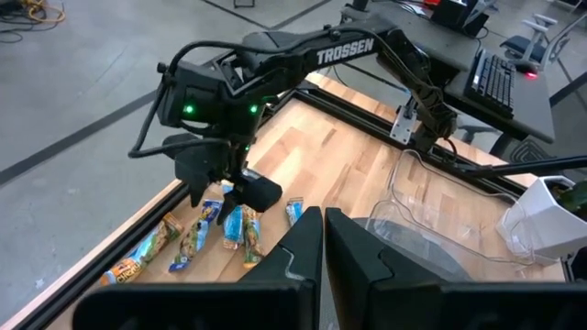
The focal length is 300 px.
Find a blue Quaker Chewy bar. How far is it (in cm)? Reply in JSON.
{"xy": [194, 239], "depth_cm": 45.9}
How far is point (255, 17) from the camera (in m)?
3.101
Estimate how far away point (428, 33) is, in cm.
103.8
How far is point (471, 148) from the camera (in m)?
0.850
